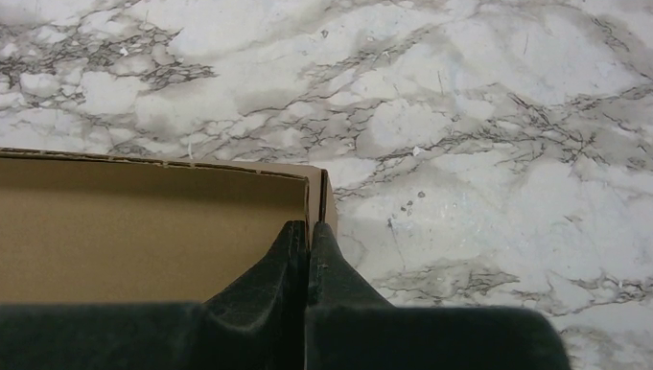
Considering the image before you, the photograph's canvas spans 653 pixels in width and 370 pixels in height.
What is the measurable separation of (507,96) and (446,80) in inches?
2.11

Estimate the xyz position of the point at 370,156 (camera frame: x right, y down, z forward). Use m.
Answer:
(0.037, -0.024, 0.351)

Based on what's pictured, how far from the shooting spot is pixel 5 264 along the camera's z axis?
20.1 cm

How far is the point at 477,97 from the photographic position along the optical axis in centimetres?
35.4

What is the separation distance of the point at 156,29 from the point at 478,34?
0.291 metres

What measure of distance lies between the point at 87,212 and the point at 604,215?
366mm

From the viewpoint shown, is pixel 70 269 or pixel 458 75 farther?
pixel 458 75

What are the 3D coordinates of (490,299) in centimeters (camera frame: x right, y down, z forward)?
(13.0, 9.1, 32.9)

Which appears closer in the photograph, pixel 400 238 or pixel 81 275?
pixel 81 275

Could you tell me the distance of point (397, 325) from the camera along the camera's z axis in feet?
0.107

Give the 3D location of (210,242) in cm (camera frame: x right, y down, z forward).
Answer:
(-5.4, 2.7, 19.4)

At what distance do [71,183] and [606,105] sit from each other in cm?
39.4

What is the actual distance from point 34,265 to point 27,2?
12.63 inches

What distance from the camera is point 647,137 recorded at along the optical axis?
34.2 cm

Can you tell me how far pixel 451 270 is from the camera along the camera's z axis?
33.4cm

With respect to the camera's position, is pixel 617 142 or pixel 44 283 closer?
pixel 44 283

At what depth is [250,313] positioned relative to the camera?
0.073 metres

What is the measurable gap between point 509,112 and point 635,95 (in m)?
0.107

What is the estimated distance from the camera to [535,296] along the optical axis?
0.328m

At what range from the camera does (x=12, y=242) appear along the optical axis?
0.201 meters

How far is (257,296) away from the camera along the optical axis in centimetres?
8.2
